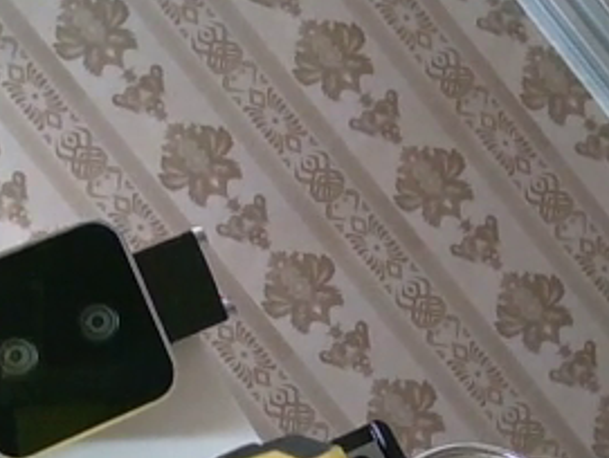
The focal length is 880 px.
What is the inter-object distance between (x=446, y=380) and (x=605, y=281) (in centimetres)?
16.2

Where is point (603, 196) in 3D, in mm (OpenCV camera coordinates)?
(256, -27, 757)

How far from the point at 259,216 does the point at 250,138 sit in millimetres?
66

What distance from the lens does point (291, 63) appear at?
745 mm

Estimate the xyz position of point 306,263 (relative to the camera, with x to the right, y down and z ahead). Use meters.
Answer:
(0.002, 0.030, 0.731)

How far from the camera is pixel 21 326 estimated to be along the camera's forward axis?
0.18 metres

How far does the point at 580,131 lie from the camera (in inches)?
29.94

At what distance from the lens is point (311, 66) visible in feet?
2.45

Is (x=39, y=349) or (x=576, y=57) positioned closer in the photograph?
(x=39, y=349)

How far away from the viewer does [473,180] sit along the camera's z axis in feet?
2.46

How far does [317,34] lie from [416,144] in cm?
12.4

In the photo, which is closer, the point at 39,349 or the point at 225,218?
the point at 39,349

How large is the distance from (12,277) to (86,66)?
57.8cm

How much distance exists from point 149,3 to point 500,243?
0.35m

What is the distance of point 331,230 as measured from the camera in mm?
736

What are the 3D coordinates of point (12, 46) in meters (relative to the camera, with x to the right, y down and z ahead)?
(-0.238, -0.148, 0.723)

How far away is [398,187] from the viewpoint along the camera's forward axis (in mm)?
744

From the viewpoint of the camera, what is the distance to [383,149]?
0.75 m

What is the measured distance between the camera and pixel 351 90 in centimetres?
74.8

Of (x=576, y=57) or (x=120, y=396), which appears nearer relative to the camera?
(x=120, y=396)
